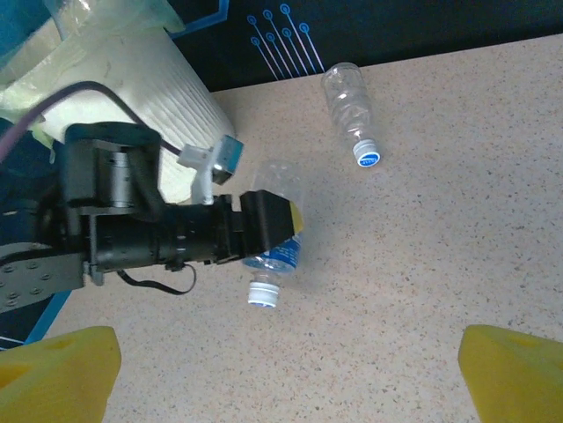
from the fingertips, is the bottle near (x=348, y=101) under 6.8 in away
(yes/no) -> No.
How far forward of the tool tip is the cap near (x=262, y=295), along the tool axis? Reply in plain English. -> The approach depth from the fingertips to the cap near (x=262, y=295) is about 8.4 in.
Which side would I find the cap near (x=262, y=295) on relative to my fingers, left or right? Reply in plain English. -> With respect to the fingers, the cap near (x=262, y=295) is located on the left.
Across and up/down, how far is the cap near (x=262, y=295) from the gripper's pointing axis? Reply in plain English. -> In gripper coordinates, pointing the fingers straight at the cap near (x=262, y=295) calls for a shift of 0.9 in to the left and 6.3 in down.
